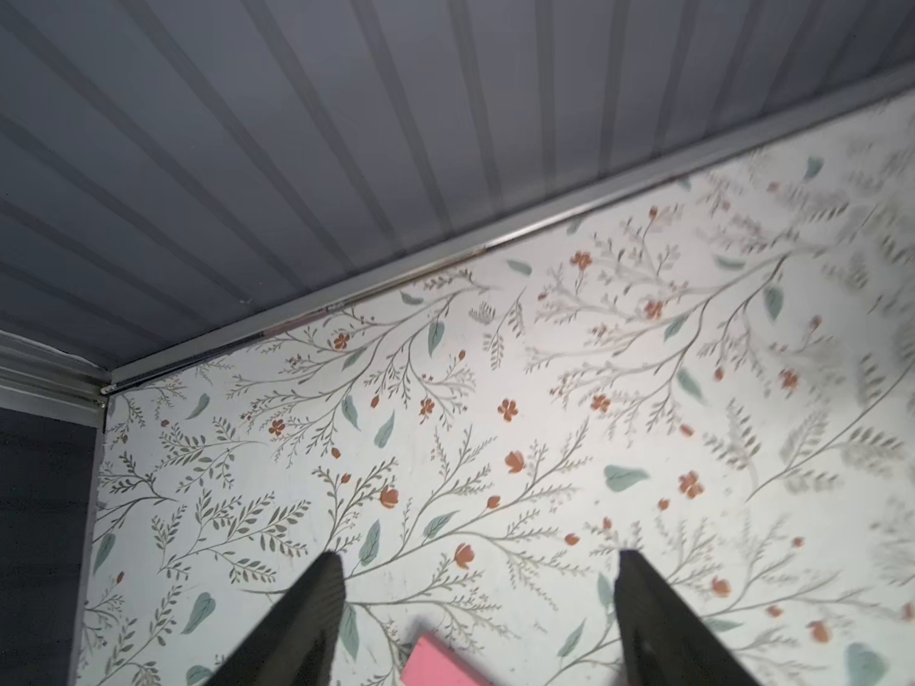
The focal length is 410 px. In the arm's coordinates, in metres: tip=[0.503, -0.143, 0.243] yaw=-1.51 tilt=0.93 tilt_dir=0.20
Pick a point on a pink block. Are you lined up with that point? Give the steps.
Pink block: at (441, 680)
Spot straight below the gripper: (534, 554)
Gap right in the image ≈ -0.064 m
Gap up in the image ≈ -0.069 m
Image right, in the arm's axes = (cos(yaw), sin(yaw)) = (cos(-1.51), sin(-1.51)) = (0.061, -0.998)
Image up, in the arm's axes = (-sin(yaw), cos(yaw)) = (0.998, 0.061)
Move = gap right × image right + gap up × image up = -0.064 × (0.061, -0.998) + (-0.069) × (0.998, 0.061) = (-0.073, 0.060) m
Target = tip + move = (0.503, -0.143) + (-0.073, 0.060) = (0.430, -0.083) m
Distance to move = √((-0.073)² + 0.060²) = 0.094 m
Lined up (within 0.02 m)? 0.094 ≥ 0.02, so no
